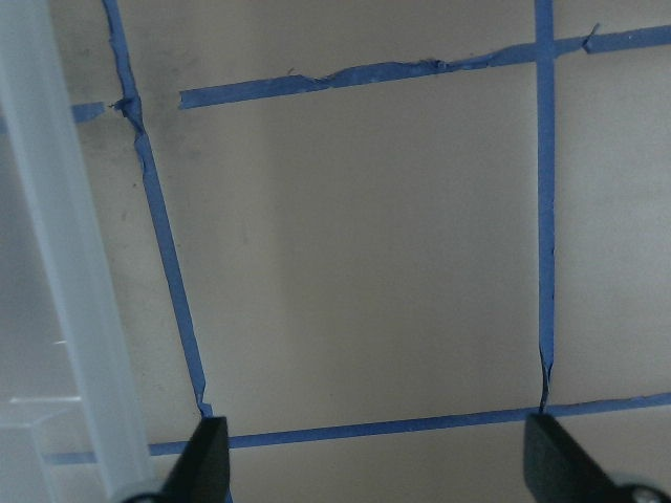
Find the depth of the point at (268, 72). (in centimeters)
27.9 cm.

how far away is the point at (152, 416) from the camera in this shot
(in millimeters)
350 mm.

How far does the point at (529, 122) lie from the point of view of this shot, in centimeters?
28.4 cm.

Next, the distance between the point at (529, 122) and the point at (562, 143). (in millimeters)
24 mm.

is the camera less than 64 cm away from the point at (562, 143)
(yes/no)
Yes.

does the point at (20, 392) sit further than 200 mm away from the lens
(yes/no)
Yes.

